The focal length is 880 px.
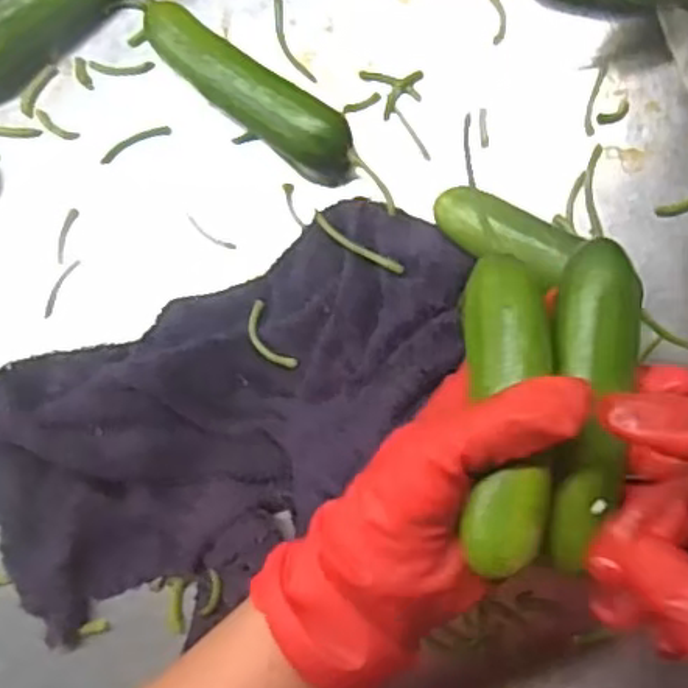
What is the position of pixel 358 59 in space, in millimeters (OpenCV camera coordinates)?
(9, -149, 463)

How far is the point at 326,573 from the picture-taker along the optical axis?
324mm

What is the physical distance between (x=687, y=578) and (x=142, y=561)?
27.8cm

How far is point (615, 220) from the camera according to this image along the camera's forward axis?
17.16 inches

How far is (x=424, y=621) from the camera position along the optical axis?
0.333m

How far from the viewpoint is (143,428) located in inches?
17.11

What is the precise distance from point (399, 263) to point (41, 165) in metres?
0.202

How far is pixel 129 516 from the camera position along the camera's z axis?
0.442 meters

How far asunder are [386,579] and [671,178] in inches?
9.99

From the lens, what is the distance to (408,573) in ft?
1.072

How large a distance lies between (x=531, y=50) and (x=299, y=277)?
0.559 feet

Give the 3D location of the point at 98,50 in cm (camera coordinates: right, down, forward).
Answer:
(-13.0, -15.7, 48.6)

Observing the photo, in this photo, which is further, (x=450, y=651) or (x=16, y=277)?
(x=16, y=277)

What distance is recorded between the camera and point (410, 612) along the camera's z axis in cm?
32.9

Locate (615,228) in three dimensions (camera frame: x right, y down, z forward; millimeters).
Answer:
(138, -59, 436)

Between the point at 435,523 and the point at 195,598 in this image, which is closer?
the point at 435,523

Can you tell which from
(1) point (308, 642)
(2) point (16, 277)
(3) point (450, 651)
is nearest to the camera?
(1) point (308, 642)

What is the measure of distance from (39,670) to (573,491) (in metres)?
0.288

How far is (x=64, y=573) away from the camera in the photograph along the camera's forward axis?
1.474 feet

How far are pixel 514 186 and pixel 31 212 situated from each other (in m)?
0.255

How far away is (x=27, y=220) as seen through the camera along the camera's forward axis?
0.484m

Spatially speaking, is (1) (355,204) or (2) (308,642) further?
(1) (355,204)

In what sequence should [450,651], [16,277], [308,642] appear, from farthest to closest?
[16,277] > [450,651] > [308,642]
